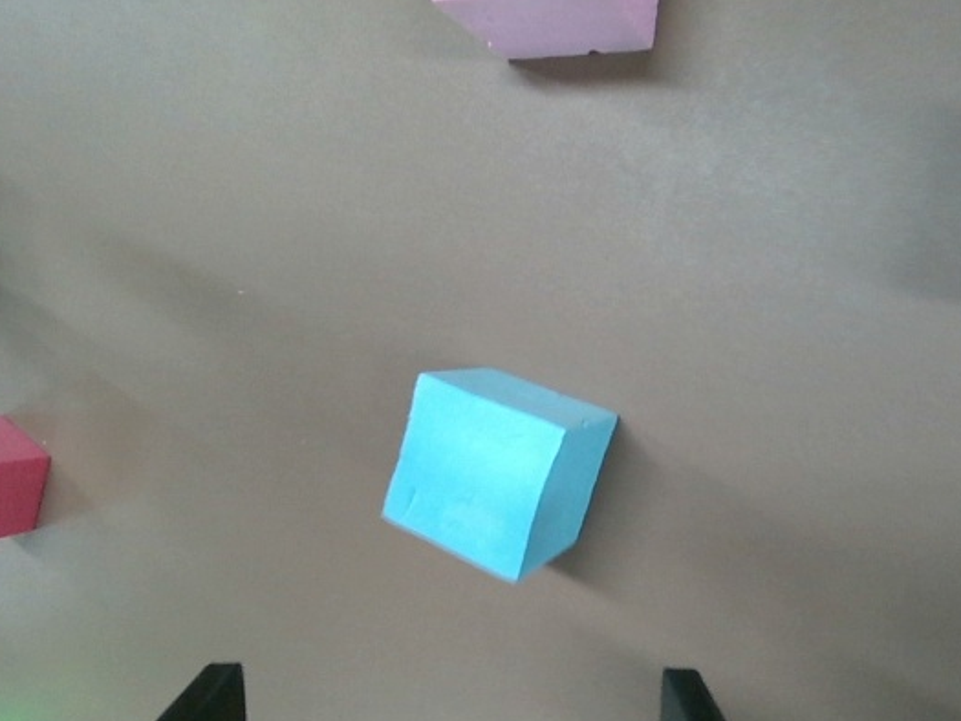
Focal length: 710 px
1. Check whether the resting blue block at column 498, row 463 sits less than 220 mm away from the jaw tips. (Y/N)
Y
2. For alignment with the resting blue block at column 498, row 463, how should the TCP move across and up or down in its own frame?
right: 9 mm and up: 36 mm
